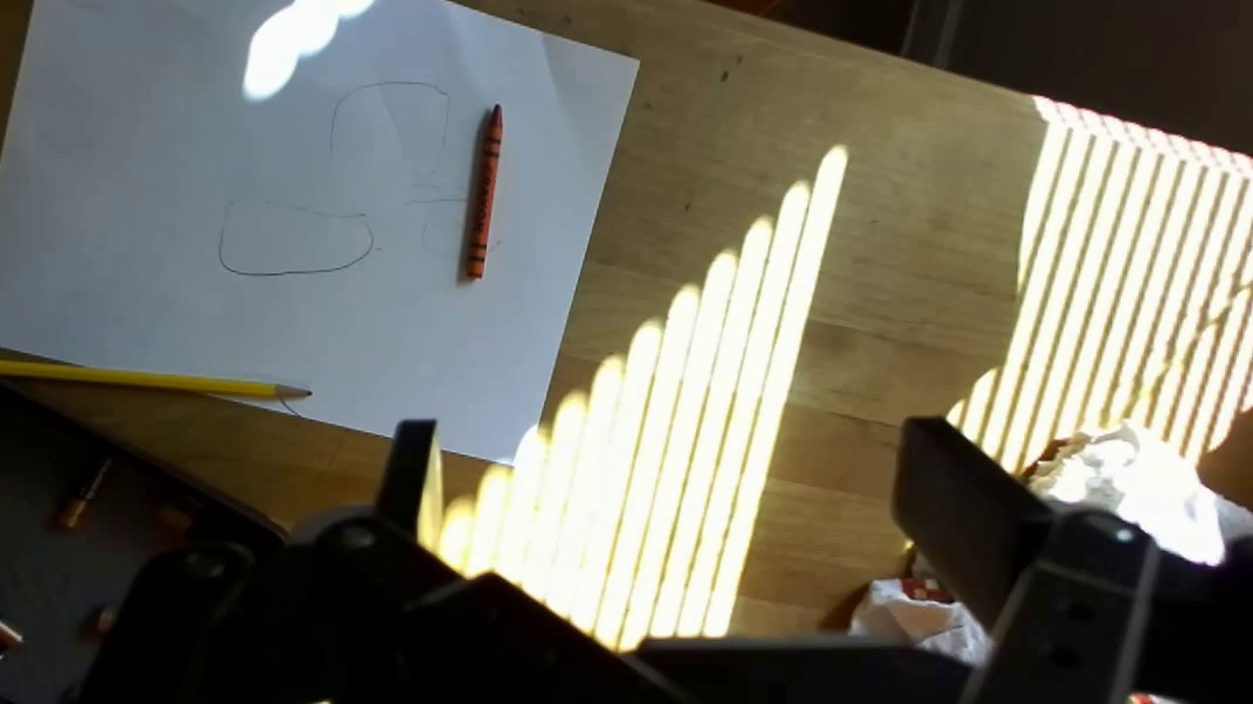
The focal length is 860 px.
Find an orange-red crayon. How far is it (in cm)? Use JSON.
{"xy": [492, 130], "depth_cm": 42.6}
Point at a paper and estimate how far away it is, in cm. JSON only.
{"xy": [232, 194], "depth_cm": 41.5}
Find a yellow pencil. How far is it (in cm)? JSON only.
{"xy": [15, 369], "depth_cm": 40.4}
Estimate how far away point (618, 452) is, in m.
0.462
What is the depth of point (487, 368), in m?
0.445
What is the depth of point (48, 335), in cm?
40.9
